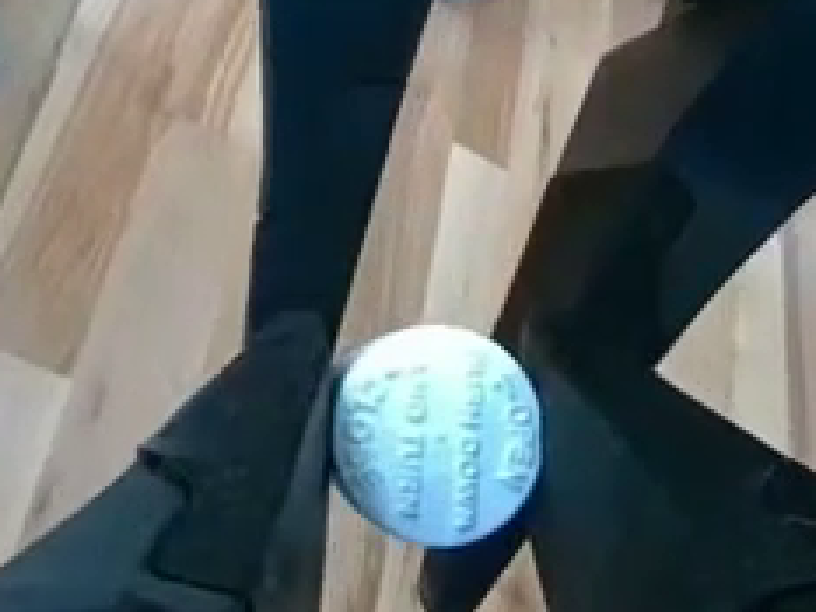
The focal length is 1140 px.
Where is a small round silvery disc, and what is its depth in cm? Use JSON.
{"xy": [439, 414], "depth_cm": 9.7}
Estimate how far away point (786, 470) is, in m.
0.074
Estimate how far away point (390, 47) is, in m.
0.119
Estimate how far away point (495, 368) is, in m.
0.098
